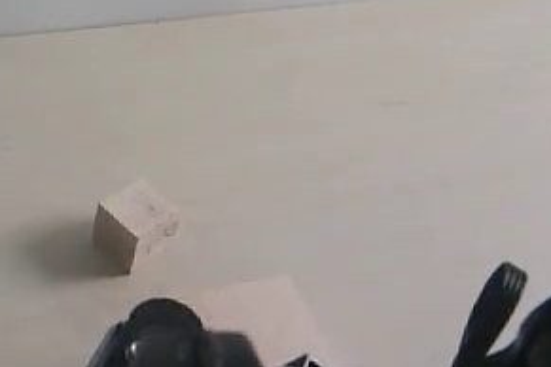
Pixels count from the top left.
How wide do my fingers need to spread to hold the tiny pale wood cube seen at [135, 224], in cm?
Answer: 5.4 centimeters
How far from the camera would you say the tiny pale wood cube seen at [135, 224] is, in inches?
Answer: 23.6 inches
